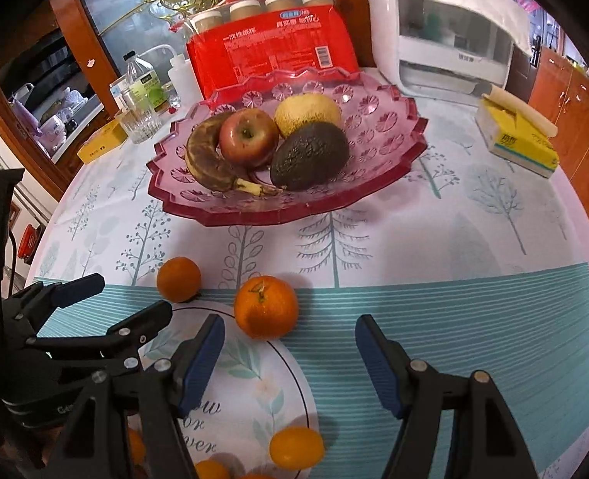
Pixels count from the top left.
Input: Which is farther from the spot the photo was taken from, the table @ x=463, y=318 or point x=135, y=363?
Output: The table @ x=463, y=318.
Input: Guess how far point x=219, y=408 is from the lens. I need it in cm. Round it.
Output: 14 cm.
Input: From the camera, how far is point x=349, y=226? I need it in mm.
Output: 205 mm.
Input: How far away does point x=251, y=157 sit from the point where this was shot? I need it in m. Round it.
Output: 0.22 m.
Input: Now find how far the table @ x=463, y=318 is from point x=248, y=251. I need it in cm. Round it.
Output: 19 cm.
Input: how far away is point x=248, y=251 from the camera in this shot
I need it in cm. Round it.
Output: 21 cm.
